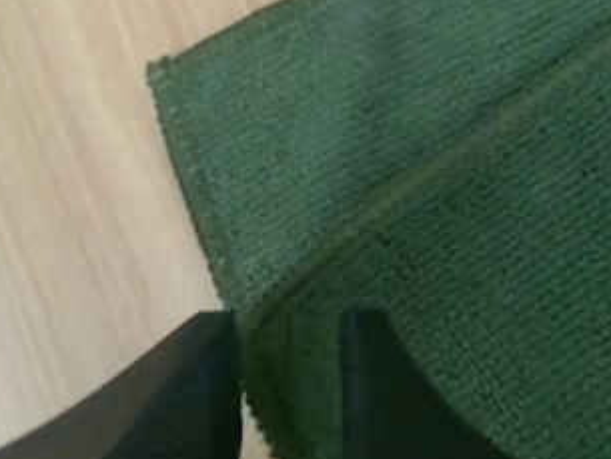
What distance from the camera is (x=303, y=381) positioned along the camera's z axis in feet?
0.499

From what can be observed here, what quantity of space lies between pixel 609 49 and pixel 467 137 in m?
0.033

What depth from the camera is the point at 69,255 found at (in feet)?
0.550

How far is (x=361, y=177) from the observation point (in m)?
0.154

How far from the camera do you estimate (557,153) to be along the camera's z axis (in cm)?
14.7

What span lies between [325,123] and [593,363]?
0.226 ft

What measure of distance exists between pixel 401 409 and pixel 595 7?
0.320 ft

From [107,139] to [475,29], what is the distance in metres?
0.081

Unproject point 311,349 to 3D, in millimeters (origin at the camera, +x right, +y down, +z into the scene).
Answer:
(1, 23, 152)

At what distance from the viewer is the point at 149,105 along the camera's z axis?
167 millimetres

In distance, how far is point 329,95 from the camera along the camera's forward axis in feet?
0.515

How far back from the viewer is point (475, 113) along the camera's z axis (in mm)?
151

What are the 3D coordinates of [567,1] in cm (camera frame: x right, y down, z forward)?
(5.3, -4.6, 14.9)

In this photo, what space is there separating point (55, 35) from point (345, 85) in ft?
0.220

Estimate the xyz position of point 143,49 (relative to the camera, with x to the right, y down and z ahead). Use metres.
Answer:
(-0.035, -0.039, 0.169)

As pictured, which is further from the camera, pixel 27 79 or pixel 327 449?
pixel 27 79

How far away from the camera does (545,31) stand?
0.150 meters

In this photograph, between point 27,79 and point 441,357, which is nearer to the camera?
point 441,357

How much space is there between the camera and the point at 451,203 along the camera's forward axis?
0.150 metres

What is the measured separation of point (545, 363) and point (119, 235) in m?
0.089
